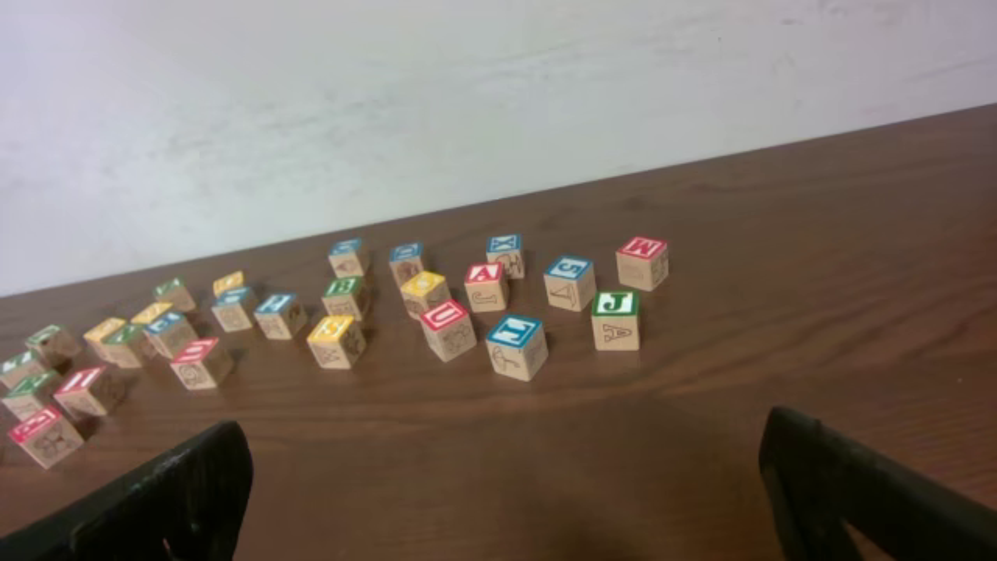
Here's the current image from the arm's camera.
Prompt: After a horizontal mirror of the image, is the blue-faced cube located at (282, 317) found to the right or left of the animal-picture cube located at (569, 278)?
Response: right

Prompt: Would moving the animal-picture cube located at (569, 278) rightward in the camera view bring it horizontally closer to the blue-faced cube located at (282, 317)?
Response: no

